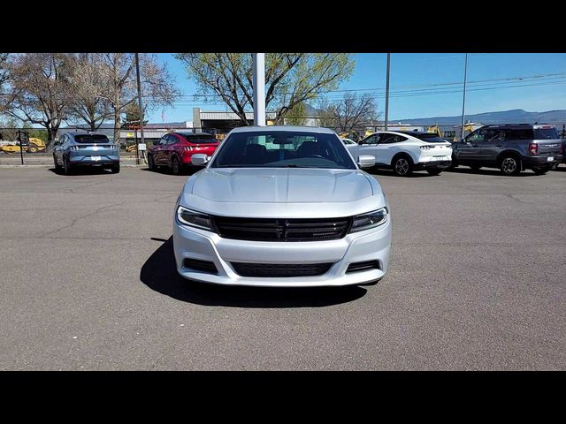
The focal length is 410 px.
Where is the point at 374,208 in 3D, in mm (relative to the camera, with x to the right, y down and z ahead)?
(809, -35, 3666)

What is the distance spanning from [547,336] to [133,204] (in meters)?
7.95

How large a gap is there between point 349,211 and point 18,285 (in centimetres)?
342

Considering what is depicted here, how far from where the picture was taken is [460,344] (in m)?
3.10

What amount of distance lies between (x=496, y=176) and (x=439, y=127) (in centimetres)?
2949

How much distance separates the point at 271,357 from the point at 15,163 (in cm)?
2367

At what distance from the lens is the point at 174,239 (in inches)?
147

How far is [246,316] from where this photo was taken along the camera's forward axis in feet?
11.5

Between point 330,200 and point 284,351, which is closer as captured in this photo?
point 284,351

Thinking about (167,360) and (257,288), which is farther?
(257,288)

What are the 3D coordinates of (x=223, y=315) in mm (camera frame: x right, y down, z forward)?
(-507, 882, 3520)

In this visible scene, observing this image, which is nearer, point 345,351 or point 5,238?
point 345,351

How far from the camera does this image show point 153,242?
583 centimetres

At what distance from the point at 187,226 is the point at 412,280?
243cm

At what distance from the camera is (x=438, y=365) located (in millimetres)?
2830

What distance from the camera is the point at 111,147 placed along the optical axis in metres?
15.7

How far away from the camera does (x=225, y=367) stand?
9.20 feet

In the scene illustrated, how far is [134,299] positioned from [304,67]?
29863 mm

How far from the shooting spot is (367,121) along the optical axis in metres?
42.1

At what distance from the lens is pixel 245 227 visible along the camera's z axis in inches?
135

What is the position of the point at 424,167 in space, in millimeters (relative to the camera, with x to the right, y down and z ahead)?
(5001, -1583, 14703)

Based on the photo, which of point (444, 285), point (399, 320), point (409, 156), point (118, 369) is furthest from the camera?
point (409, 156)

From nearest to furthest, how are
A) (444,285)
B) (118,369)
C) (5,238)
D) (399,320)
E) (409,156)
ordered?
1. (118,369)
2. (399,320)
3. (444,285)
4. (5,238)
5. (409,156)
